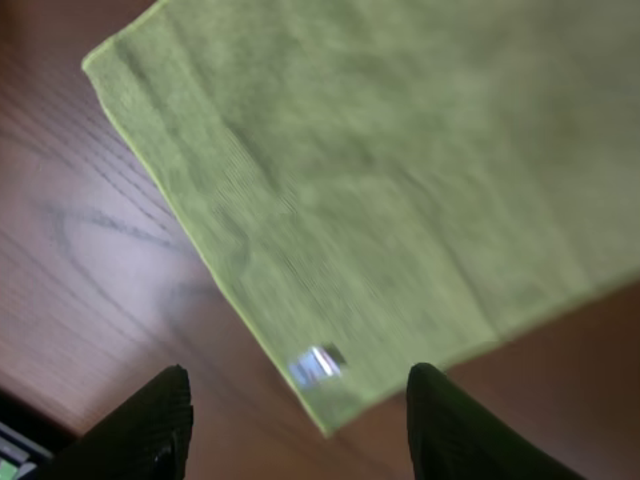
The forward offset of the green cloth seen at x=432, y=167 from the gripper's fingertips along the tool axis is 0.192 meters.
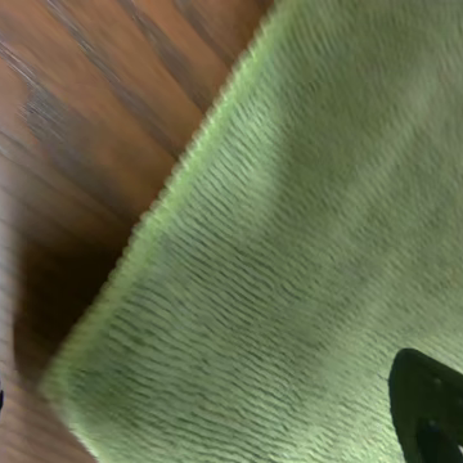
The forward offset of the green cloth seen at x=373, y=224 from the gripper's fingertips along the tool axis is 0.041 meters.
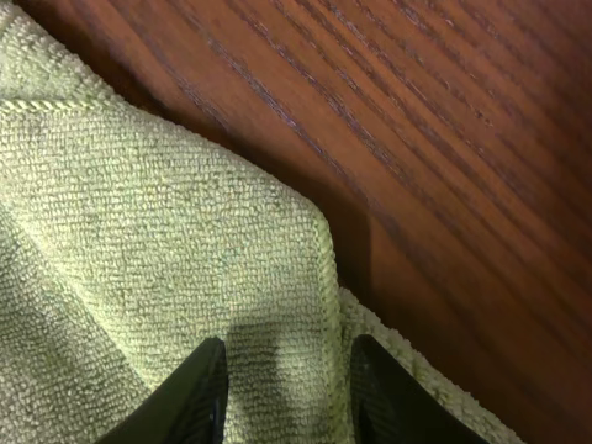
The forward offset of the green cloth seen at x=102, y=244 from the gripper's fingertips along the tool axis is 0.011 meters.
